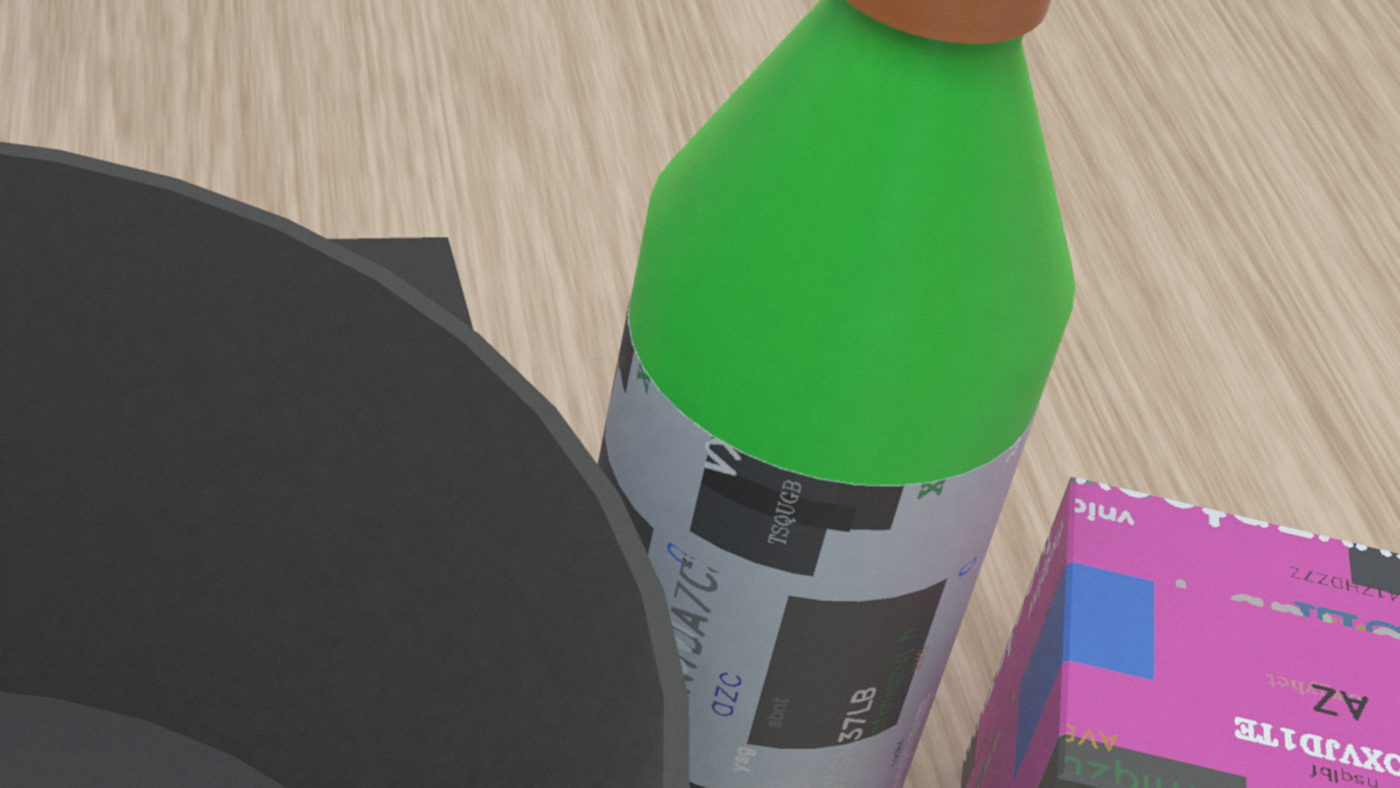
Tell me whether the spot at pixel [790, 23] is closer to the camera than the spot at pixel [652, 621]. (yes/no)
no
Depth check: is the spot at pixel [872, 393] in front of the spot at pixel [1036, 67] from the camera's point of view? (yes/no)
yes
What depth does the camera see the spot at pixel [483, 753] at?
33.6 cm
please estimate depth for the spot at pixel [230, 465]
34.8 cm
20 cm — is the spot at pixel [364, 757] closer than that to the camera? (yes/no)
no
